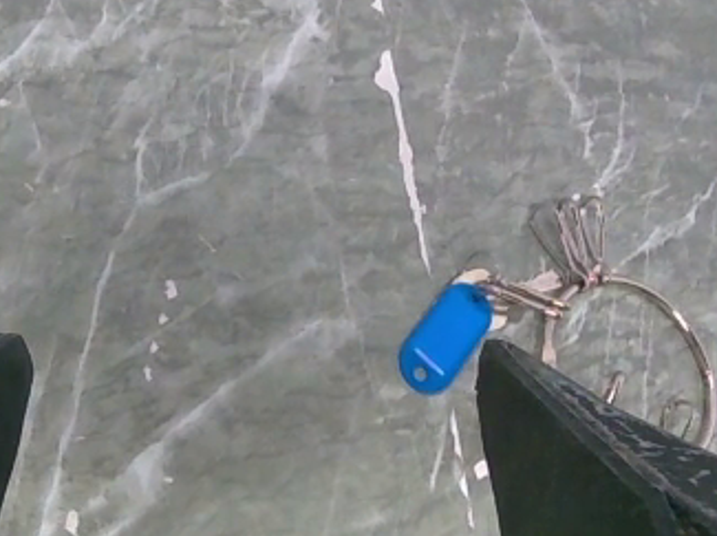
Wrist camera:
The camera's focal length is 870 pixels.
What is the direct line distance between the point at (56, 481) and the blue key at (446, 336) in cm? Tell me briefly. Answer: 14.7 cm
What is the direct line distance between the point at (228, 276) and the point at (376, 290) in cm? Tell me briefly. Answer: 5.7 cm
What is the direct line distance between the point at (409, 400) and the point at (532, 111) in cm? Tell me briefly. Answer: 15.1 cm
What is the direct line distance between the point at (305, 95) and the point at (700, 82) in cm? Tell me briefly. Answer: 21.3 cm
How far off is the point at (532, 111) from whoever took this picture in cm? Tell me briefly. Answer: Around 38.9 cm.
